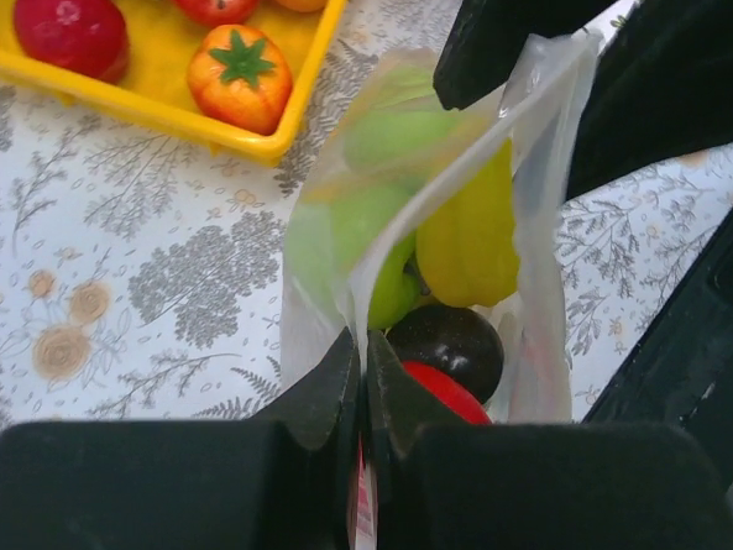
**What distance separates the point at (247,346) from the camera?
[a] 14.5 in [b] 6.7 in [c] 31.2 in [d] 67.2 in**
a

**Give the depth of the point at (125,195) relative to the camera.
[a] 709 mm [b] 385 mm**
b

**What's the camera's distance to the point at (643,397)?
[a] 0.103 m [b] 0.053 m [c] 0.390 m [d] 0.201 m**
c

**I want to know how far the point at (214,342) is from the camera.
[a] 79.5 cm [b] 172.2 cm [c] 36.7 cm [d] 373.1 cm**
c

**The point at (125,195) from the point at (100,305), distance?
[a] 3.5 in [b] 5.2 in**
a

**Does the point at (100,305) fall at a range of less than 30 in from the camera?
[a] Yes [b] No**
a

